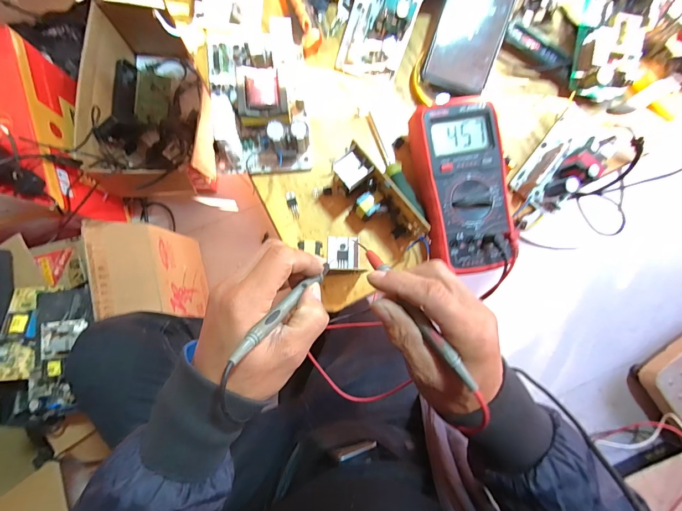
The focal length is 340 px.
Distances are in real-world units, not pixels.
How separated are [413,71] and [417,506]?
46.0 cm

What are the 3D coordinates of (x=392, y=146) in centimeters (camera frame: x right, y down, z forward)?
(6.0, -12.9, 40.3)

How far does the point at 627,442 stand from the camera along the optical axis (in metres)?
0.917

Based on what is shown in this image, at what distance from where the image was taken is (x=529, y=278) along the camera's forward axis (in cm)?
94.2

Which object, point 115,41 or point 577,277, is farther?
point 577,277

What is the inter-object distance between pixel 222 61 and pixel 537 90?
380mm

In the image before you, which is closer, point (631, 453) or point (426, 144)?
point (426, 144)

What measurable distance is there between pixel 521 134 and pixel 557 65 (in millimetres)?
85

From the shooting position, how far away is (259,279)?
0.234m

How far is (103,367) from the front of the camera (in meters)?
0.433

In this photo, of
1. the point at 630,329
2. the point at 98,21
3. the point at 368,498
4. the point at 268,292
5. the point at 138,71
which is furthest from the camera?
the point at 630,329

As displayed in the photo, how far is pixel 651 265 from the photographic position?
96.3 cm

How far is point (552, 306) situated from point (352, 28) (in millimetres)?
905

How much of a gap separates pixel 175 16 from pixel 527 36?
1.381 ft

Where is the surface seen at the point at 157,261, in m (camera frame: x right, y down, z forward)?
(-0.346, 0.012, 0.645)

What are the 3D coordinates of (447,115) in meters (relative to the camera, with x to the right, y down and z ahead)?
(0.111, -0.146, 0.356)

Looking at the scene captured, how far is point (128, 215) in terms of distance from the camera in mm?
921

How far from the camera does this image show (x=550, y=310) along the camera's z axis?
0.955 m

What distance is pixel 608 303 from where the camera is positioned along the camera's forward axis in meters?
0.970

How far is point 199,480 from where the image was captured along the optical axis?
0.791 feet

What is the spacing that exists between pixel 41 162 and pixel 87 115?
0.168 meters

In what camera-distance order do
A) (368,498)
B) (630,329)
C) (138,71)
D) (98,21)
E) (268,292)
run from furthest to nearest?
(630,329), (138,71), (98,21), (368,498), (268,292)
